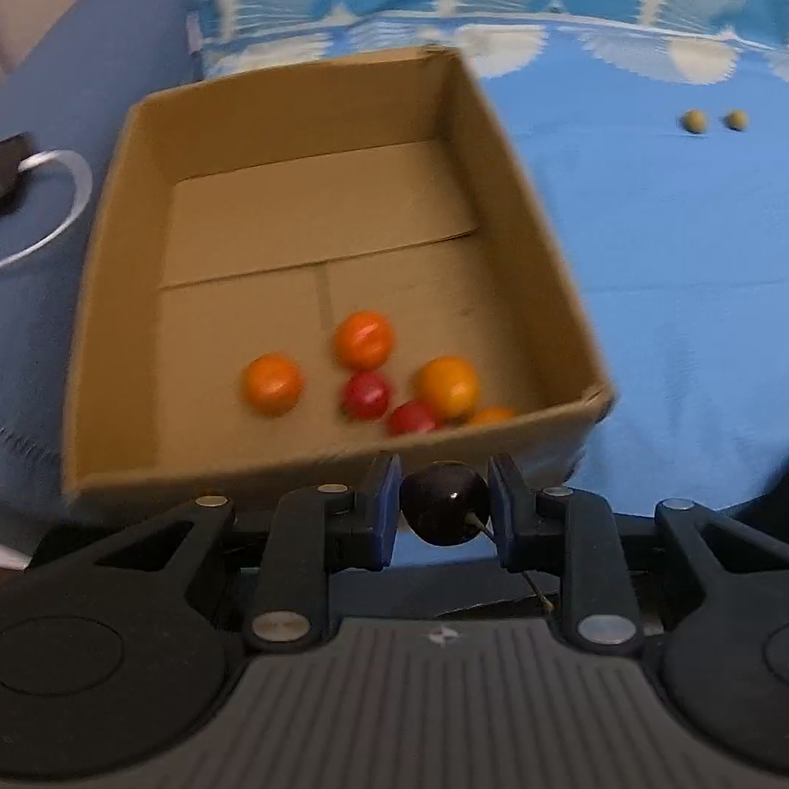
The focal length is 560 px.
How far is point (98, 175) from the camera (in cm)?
36.1
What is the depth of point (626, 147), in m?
0.56
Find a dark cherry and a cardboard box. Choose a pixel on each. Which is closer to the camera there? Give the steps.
Dark cherry: pixel (439, 494), depth ≈ 12.7 cm
Cardboard box: pixel (269, 204), depth ≈ 46.4 cm
Comparison: 12.7 < 46.4
Closer: dark cherry
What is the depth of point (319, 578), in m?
0.07
